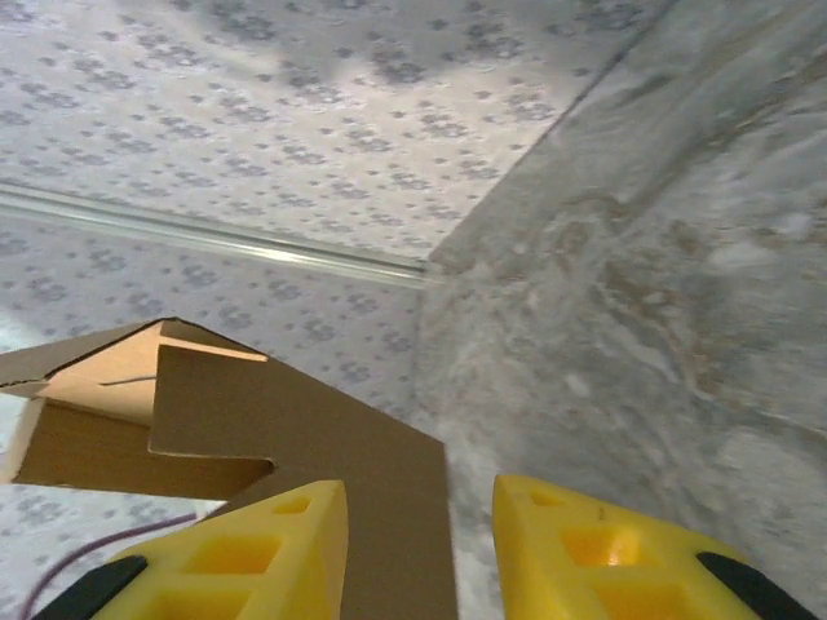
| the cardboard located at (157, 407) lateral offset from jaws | left by 78 millimeters |
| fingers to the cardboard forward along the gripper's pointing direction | 54 millimeters |
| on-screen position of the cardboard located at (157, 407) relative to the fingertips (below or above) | above |
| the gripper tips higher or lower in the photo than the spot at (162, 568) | higher |
